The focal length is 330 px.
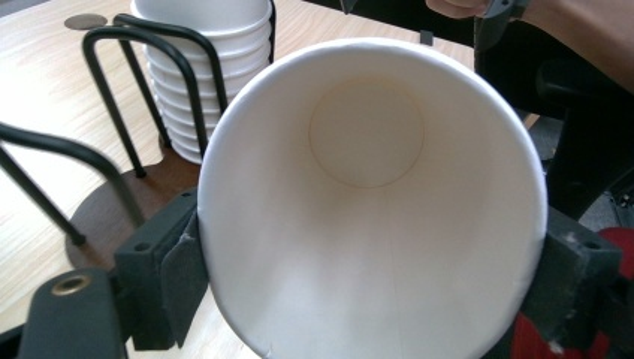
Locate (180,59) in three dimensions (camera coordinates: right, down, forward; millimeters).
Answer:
(-72, -64, 170)

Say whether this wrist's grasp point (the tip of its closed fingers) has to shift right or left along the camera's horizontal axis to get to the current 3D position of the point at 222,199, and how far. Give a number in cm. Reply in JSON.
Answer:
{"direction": "left", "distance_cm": 3.4}

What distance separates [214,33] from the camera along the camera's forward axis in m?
0.192

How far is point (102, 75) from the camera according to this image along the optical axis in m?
0.195

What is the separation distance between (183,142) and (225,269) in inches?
8.08

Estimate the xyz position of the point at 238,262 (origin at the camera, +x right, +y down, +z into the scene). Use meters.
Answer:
(-0.021, 0.022, 0.088)

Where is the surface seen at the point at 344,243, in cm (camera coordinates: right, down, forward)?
(1.0, 2.4, 12.1)

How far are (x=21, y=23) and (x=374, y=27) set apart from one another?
48.1 cm

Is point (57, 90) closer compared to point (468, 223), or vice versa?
point (468, 223)

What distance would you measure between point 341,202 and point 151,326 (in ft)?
0.291

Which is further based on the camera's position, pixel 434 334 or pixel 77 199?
pixel 77 199

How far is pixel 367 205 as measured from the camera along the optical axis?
0.469 feet

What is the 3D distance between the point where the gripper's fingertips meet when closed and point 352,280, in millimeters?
27

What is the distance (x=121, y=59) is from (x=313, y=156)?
0.355 meters

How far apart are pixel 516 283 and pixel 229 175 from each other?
7.2 centimetres

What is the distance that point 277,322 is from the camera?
0.288 feet

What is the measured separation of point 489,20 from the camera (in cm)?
15.2

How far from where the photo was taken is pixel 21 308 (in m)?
0.196

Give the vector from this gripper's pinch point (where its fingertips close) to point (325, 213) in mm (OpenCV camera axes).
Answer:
(-6, 6, 17)

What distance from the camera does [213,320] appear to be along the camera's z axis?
0.205 m

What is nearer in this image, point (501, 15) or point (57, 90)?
point (501, 15)

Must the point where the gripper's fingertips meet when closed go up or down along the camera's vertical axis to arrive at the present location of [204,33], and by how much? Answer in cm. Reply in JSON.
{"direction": "up", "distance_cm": 9.4}

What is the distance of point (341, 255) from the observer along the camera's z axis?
0.115 meters

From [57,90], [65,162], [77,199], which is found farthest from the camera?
[57,90]

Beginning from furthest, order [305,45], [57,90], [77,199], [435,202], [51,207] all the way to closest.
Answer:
[305,45] > [57,90] > [77,199] > [51,207] > [435,202]

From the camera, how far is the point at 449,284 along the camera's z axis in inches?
3.51

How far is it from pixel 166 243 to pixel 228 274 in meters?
0.022
